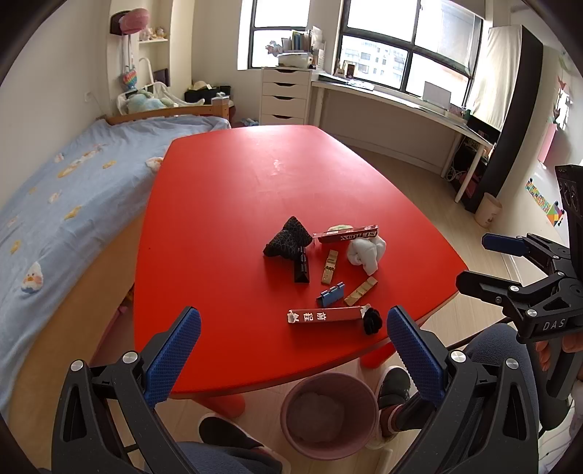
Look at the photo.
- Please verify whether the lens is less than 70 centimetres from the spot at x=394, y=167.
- No.
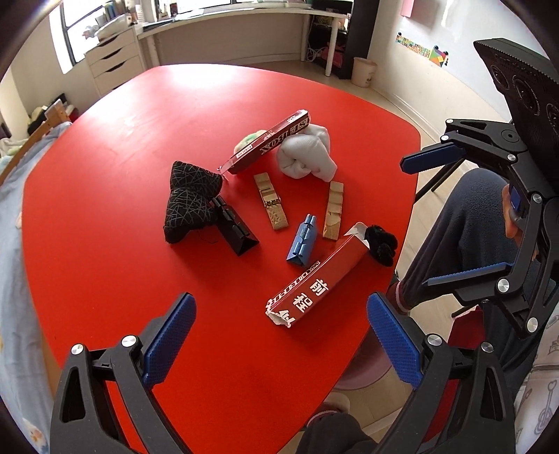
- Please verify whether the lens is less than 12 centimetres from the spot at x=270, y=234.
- No.
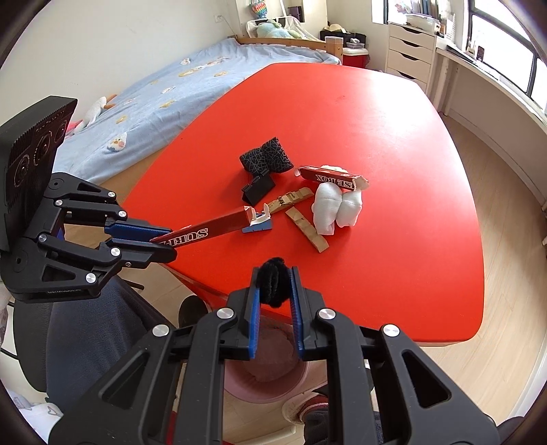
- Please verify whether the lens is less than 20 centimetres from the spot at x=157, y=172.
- No.
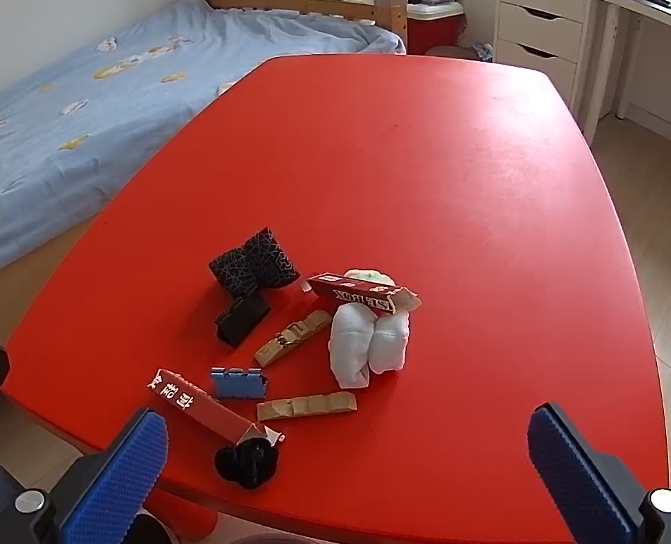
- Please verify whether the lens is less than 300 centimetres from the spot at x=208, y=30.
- Yes.
